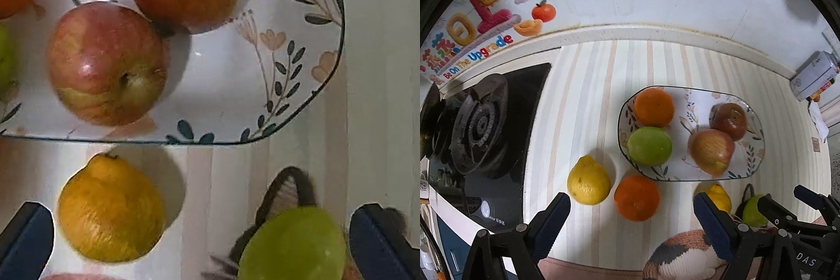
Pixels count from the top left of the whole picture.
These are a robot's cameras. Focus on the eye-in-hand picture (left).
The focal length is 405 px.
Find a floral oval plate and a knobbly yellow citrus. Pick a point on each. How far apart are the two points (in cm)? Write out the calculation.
Floral oval plate: pixel (307, 19), depth ≈ 23.3 cm
Knobbly yellow citrus: pixel (112, 209), depth ≈ 18.7 cm
Difference in the image plane ≈ 14.7 cm
Depth difference = 23.3 − 18.7 = 4.6 cm
Total distance = √(difference in the image plane² + depth difference²) = √(14.7² + 4.6²) = 15.4 cm
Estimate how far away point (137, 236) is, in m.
0.190
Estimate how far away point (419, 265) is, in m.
0.075
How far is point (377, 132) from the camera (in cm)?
23.0
